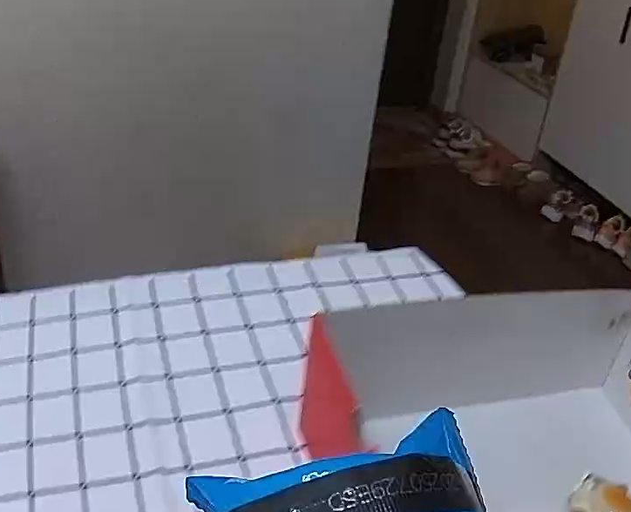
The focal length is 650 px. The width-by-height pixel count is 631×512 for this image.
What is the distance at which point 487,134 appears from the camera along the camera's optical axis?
268.5 cm

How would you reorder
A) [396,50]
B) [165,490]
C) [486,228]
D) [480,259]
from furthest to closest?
[396,50] > [486,228] > [480,259] > [165,490]

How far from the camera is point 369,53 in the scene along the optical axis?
3.884ft

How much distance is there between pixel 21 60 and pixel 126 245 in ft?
1.367

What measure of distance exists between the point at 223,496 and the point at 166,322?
398 mm

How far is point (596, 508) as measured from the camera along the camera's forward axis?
1.158 feet

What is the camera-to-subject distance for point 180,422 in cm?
42.3

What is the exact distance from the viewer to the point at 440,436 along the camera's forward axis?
0.133m

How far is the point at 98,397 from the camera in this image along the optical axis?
1.428 ft

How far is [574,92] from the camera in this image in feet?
7.077

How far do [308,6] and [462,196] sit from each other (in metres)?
1.383

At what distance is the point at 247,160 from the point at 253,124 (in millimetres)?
73

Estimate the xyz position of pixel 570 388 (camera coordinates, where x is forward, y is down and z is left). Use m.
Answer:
(0.477, 0.100, -0.200)

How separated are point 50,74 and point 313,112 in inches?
19.06

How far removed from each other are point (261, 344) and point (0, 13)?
2.540 feet

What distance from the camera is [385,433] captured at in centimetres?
42.7

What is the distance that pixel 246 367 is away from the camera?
474mm

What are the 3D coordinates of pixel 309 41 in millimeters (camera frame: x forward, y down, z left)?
(1133, -389, 15)

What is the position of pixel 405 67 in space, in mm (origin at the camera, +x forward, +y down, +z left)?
(2842, -860, -387)

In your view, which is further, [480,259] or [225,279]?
[480,259]

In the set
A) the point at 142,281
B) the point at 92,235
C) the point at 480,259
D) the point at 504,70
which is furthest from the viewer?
the point at 504,70

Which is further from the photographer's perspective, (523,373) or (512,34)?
(512,34)
